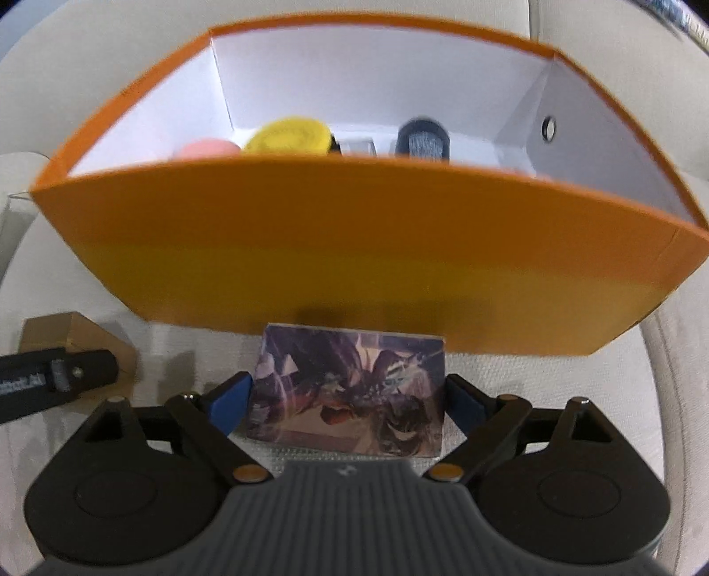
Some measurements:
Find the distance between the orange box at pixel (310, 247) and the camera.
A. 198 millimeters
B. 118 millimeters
B.

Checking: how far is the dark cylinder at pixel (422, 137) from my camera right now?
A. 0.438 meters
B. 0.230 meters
B.

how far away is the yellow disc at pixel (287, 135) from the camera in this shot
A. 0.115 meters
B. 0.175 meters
B.

